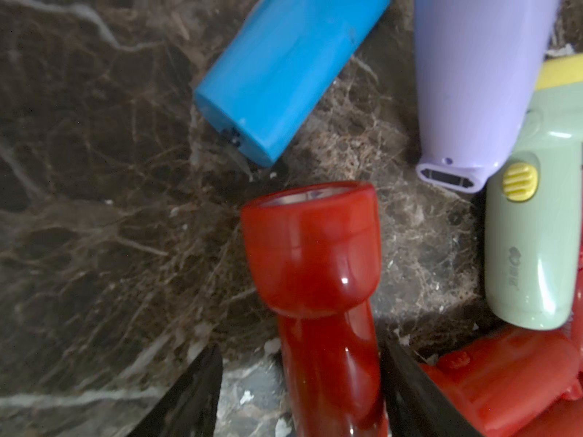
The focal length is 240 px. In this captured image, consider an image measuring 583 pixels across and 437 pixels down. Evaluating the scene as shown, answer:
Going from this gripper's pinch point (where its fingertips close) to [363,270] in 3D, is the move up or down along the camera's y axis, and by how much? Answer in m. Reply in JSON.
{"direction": "up", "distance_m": 0.036}

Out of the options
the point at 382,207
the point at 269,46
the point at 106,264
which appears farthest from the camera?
the point at 382,207

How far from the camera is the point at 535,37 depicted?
2.66 inches

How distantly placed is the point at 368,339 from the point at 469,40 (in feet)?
0.296

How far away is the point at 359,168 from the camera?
11.5cm

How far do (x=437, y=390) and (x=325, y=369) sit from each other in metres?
0.032

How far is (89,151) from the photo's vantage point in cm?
8.3

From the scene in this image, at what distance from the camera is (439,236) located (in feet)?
0.439

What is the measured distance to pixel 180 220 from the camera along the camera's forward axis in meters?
0.093

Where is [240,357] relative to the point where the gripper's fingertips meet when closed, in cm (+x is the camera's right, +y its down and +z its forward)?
(-2.5, 0.5, 0.9)

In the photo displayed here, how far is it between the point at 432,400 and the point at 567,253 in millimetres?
111

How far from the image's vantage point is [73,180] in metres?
0.083

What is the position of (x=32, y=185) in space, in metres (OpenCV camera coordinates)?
(-0.081, -0.010, 0.080)

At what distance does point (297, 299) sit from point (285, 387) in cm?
6.7

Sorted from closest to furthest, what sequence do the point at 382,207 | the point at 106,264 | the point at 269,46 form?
the point at 269,46
the point at 106,264
the point at 382,207

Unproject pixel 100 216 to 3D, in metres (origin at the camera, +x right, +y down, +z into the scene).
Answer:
(-0.065, -0.001, 0.086)

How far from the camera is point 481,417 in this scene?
103 mm

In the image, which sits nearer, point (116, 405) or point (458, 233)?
point (116, 405)

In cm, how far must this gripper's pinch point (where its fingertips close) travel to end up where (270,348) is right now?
1.9

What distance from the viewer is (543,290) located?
4.57 inches

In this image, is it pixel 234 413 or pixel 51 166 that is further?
pixel 234 413

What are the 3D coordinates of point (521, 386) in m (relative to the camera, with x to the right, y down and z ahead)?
(0.111, 0.076, 0.114)

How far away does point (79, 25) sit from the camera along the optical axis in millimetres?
80

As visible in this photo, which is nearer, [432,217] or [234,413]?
[234,413]

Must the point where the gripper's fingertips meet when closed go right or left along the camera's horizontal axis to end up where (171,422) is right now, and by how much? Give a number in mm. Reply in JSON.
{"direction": "left", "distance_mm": 33}

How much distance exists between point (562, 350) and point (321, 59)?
0.604 feet

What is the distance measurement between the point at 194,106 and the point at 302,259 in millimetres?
67
